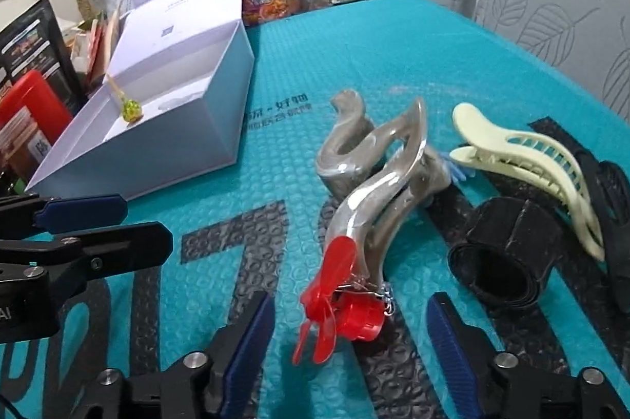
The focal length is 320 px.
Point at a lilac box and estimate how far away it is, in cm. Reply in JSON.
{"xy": [182, 59], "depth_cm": 32.8}
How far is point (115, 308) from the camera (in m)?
0.15
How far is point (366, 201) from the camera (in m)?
0.13
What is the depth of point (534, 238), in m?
0.10
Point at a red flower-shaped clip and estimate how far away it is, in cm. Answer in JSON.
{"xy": [356, 316], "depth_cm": 10.9}
